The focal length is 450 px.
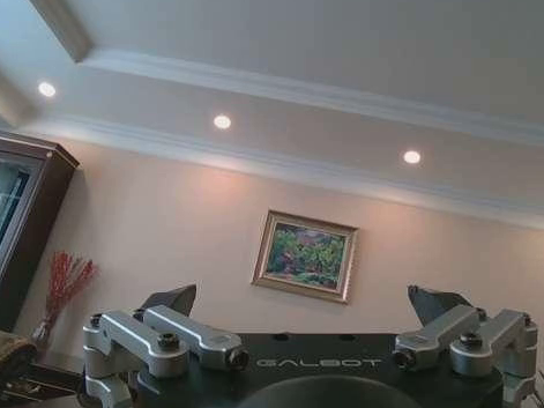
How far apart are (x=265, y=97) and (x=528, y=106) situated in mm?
1710

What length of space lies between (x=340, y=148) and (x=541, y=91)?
1475mm

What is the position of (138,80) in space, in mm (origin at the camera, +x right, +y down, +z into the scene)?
(-987, -914, 3321)

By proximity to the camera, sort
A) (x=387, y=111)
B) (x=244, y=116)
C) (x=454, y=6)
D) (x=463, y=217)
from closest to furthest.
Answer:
(x=454, y=6)
(x=387, y=111)
(x=244, y=116)
(x=463, y=217)

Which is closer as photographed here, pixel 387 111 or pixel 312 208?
pixel 387 111

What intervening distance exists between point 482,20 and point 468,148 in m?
1.163

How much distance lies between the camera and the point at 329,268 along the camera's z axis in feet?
12.245

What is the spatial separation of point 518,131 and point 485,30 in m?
0.974

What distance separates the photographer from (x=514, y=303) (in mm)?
3403

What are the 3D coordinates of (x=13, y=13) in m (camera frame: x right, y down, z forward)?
(-1.653, -1.221, 2.860)

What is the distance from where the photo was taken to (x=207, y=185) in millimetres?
4004

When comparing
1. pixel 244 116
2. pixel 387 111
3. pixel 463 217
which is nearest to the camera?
pixel 387 111

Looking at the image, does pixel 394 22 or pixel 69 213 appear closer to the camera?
pixel 394 22

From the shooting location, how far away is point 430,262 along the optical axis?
3.725 meters

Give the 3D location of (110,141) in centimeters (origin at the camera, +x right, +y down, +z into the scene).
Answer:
(-148.3, -57.5, 415.7)

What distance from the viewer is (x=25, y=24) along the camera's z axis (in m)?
2.956

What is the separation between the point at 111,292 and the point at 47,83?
179.8 cm

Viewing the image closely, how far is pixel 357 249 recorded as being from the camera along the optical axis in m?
3.782

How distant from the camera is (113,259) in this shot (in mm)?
3819

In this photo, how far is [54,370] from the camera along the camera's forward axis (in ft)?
8.999

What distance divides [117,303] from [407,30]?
2.794 m

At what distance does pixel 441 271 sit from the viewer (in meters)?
3.700
